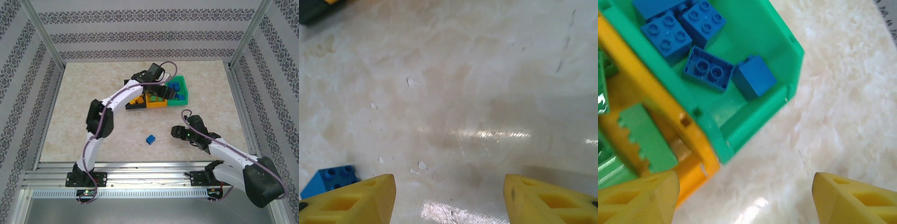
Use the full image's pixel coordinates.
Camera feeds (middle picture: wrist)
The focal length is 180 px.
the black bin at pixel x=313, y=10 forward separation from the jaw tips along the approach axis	6.7 in.
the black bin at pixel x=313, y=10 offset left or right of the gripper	Left by 6.1 in.
